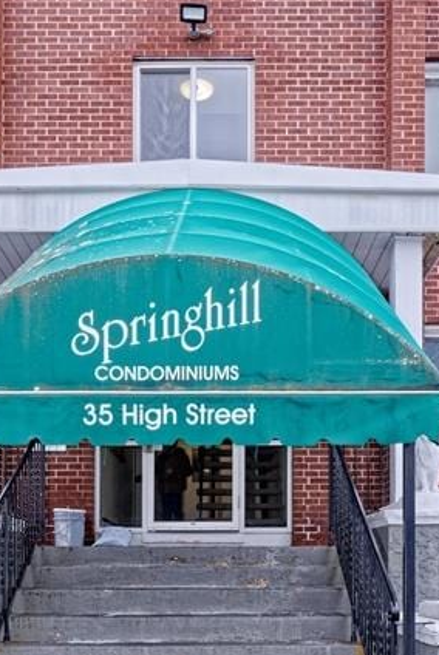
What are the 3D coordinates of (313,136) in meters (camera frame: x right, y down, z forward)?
(1.02, -2.07, 10.99)

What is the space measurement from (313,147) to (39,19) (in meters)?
3.34

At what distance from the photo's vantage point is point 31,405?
506 centimetres

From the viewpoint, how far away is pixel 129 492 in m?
10.8

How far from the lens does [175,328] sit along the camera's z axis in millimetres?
5223

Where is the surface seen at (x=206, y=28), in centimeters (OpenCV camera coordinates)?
(-15, -327, 1111)

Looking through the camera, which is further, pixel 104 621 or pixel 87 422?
pixel 104 621

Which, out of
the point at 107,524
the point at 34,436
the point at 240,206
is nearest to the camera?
the point at 34,436

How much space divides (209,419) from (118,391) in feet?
1.65

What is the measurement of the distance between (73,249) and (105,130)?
17.5 ft

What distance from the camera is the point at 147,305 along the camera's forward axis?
17.3 feet

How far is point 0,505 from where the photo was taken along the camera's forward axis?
22.4 feet

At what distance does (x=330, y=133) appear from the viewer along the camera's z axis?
10996 mm

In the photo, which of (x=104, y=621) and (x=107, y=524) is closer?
(x=104, y=621)

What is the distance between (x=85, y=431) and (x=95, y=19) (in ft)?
23.7

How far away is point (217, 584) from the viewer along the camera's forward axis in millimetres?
7723

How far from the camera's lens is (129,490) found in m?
10.8

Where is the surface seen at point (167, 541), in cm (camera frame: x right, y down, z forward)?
(-56, 232, 1036)

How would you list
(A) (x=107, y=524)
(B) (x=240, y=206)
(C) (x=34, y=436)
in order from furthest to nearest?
(A) (x=107, y=524) → (B) (x=240, y=206) → (C) (x=34, y=436)

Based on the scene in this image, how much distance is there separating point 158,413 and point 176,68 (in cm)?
692

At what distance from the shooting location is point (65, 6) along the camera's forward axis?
1111cm

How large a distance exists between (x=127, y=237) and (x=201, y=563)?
347 cm
